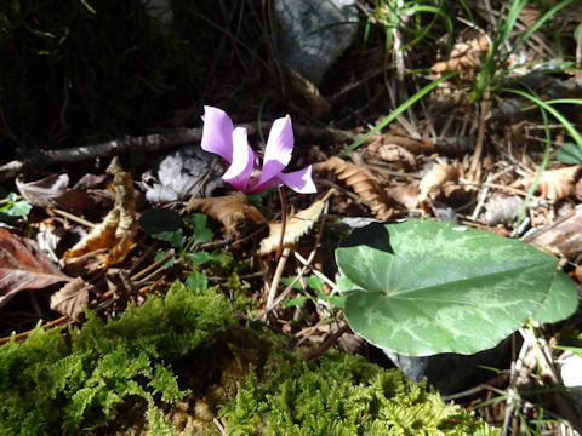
From the viewpoint of this photo, the purple cyclamen flower near 247,158 is 6 inches away.
The camera is separated from the dry brown leaf near 112,223 by 7 inches.
